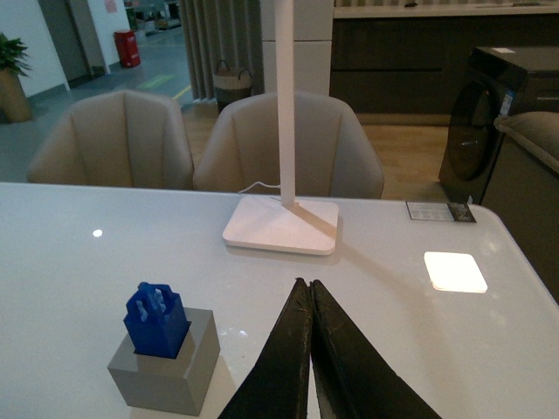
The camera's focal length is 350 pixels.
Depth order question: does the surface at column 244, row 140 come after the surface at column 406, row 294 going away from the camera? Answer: Yes
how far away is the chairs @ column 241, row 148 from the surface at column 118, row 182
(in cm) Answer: 42
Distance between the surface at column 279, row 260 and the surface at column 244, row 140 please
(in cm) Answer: 42
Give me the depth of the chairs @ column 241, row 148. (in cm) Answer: 93
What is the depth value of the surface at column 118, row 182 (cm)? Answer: 106
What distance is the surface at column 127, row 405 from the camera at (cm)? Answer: 41
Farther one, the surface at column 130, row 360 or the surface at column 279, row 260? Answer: surface at column 279, row 260
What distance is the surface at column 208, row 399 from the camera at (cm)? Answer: 41
